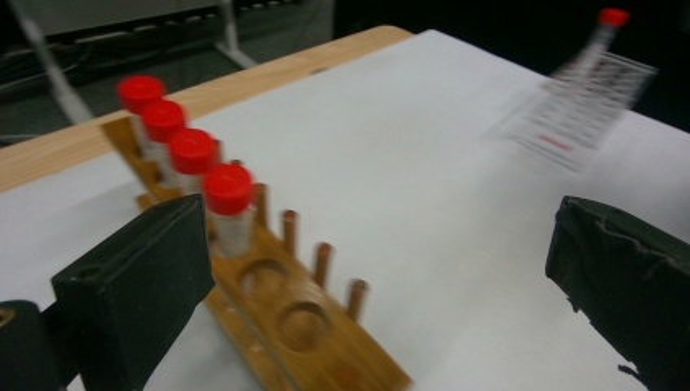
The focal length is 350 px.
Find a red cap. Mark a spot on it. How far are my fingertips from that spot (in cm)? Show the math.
Where the fingertips would meet: at (375, 219), depth ~ 11.4 cm
Red cap: at (228, 183), depth ~ 14.3 cm
Ahead = object depth - fingertip depth = 14.3 - 11.4 = 2.9 cm
Right of the fingertips ~ -5.7 cm
Down from the fingertips ~ -1.3 cm
Straight-line distance = sqrt(ahead**2 + right**2 + down**2) = sqrt(2.9**2 + (-5.7)**2 + (-1.3)**2) = 6.5 cm
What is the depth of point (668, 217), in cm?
34.6
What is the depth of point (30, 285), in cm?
24.0
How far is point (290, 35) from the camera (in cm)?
204.7
